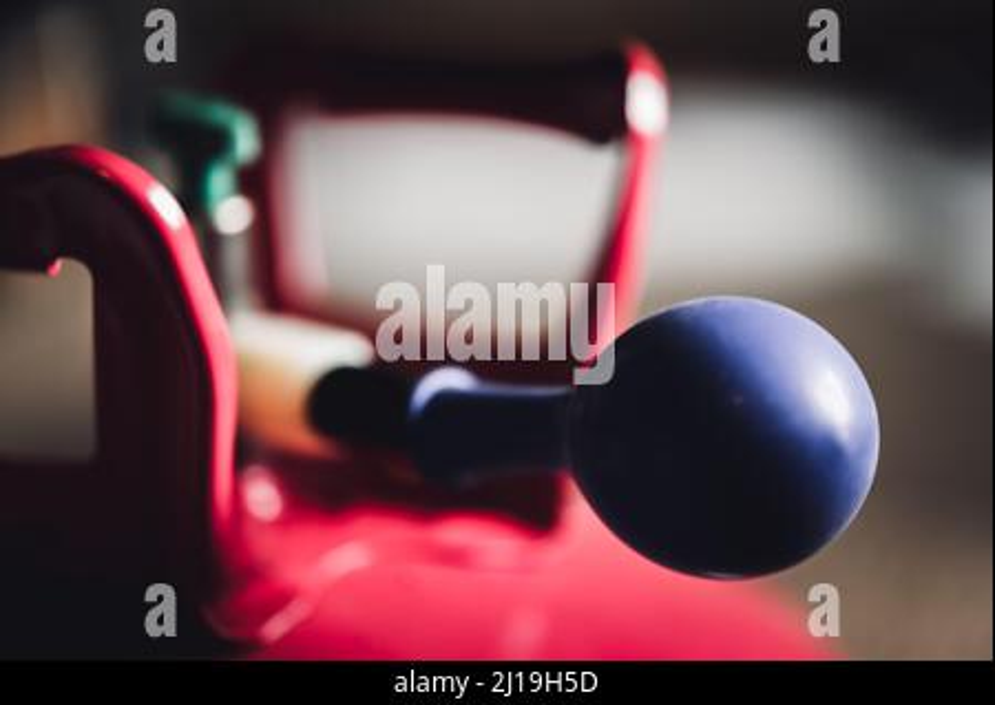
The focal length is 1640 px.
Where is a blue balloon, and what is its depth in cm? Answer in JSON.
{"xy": [726, 438], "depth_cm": 42.0}
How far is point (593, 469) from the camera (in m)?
0.44
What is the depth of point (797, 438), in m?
0.42
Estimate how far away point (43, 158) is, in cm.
45.9
